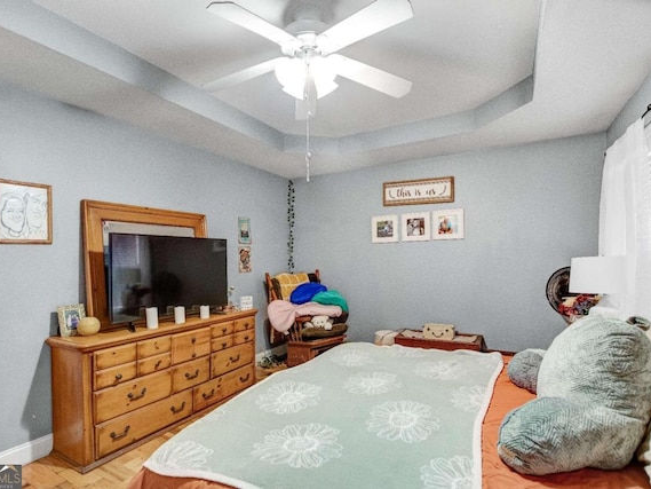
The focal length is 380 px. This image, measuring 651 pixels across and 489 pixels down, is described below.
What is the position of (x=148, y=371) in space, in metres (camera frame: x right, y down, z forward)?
(-1.28, 0.92, 2.73)

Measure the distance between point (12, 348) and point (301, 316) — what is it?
2596 millimetres

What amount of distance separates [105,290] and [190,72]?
68.5 inches

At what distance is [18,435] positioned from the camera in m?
2.41

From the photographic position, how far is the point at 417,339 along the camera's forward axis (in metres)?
4.02

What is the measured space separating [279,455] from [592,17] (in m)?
2.31

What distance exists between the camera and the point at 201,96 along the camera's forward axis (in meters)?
3.01

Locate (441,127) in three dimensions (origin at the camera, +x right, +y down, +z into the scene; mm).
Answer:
(1110, -1125, 3723)

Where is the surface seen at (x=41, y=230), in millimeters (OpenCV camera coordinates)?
(-1932, -94, 2550)

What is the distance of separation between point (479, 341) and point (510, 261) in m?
0.89

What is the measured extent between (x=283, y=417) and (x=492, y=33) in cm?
240

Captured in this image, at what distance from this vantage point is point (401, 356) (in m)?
2.55

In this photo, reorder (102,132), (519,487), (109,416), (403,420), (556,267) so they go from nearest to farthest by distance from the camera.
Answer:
1. (519,487)
2. (403,420)
3. (109,416)
4. (102,132)
5. (556,267)

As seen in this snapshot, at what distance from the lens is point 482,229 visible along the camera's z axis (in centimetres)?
418

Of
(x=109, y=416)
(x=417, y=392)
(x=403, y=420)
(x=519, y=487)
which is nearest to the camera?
(x=519, y=487)

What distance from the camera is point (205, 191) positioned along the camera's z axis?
12.9ft

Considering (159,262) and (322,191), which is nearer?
(159,262)

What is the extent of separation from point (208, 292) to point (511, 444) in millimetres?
2836

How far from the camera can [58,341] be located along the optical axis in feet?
8.07

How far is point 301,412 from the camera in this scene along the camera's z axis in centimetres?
162

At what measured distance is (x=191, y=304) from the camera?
3313mm

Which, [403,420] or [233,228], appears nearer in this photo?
[403,420]

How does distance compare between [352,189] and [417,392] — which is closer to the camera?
[417,392]
